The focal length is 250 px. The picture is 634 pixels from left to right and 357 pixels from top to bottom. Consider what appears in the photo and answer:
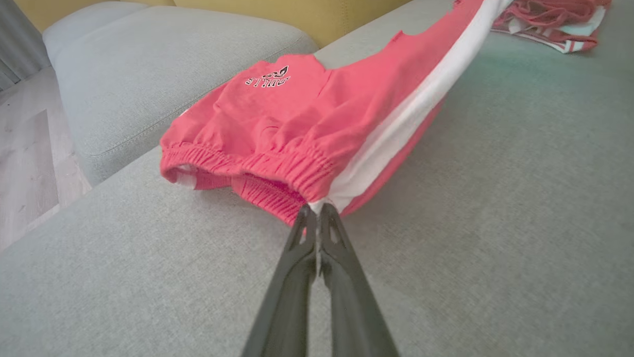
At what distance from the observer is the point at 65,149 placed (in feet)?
3.811

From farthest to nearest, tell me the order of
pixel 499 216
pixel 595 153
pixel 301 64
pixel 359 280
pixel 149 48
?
pixel 149 48
pixel 301 64
pixel 595 153
pixel 499 216
pixel 359 280

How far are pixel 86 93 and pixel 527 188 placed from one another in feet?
2.601

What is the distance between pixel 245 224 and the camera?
0.650 feet

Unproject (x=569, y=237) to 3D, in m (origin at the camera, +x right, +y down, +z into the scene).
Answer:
(0.166, 0.039, 0.157)

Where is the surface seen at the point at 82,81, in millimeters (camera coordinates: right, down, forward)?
(-584, -243, 610)

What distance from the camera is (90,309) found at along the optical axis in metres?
0.178

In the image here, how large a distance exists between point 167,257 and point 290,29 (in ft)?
1.967

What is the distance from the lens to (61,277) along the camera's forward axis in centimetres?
20.5

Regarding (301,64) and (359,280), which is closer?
(359,280)

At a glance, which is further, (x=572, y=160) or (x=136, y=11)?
(x=136, y=11)

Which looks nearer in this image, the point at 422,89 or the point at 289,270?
the point at 289,270

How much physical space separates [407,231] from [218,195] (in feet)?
0.529

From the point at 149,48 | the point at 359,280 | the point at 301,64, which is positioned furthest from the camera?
the point at 149,48

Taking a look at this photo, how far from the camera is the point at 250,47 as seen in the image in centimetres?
55.1

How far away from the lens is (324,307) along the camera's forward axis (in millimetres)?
139

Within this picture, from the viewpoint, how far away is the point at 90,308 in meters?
0.178

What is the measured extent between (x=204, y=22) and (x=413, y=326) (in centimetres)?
85.3

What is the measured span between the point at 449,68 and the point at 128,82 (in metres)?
0.604

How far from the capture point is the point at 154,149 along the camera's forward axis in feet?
1.087

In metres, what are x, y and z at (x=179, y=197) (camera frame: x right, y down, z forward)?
(-0.130, 0.018, 0.235)

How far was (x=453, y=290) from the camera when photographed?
5.78 inches

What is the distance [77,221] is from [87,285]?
0.099 meters
